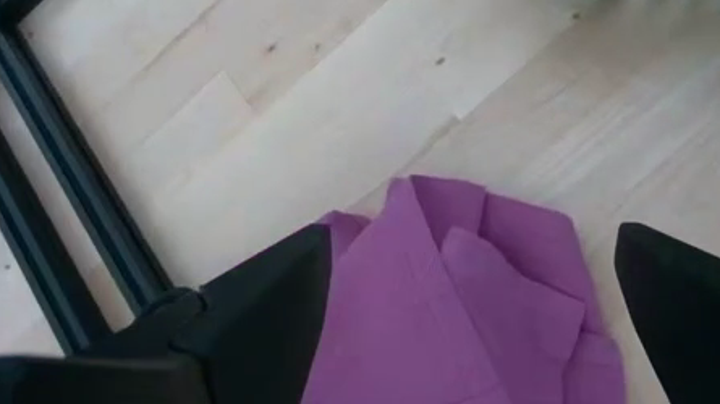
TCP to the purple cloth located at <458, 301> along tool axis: 9.8 cm
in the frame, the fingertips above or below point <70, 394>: above
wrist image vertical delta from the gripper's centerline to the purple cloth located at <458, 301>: 8.1 cm down
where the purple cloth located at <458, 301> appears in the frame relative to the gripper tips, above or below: below
